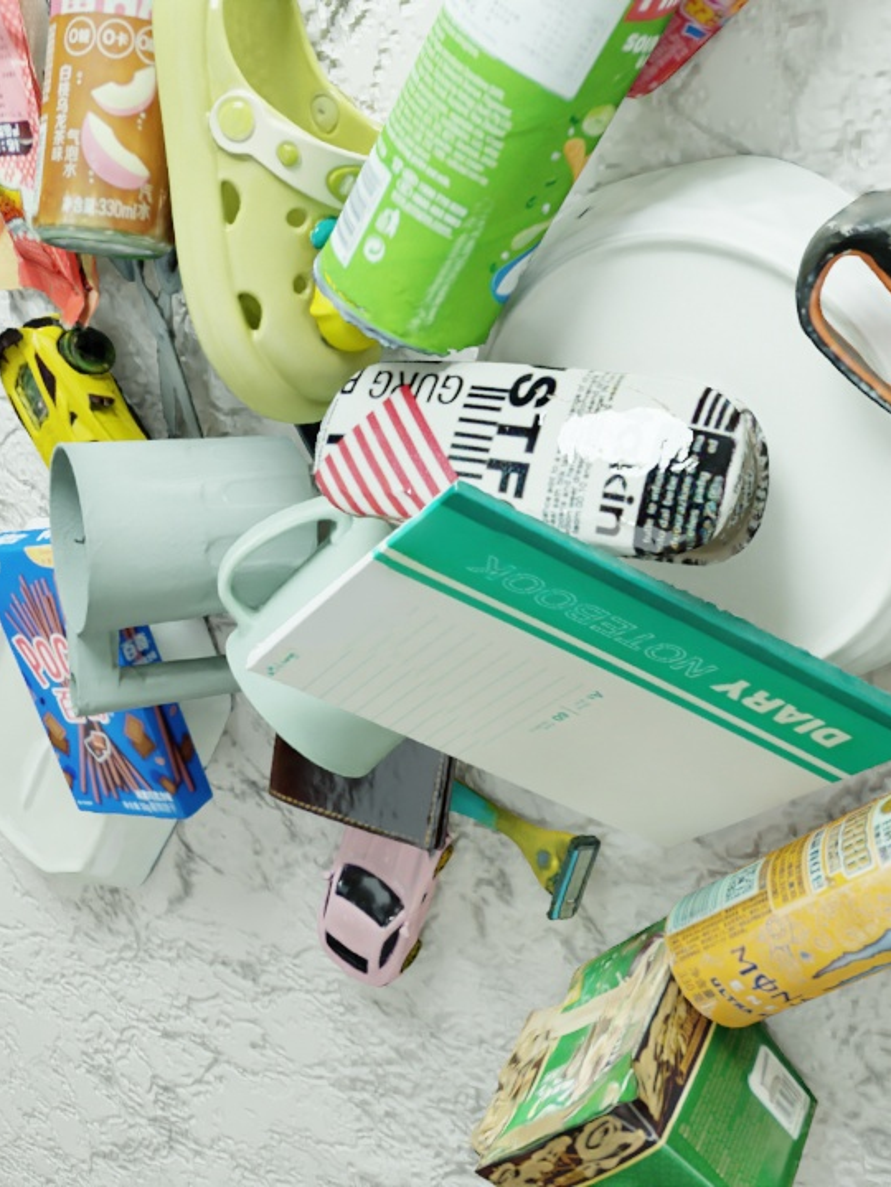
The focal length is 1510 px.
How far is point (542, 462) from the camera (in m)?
0.505
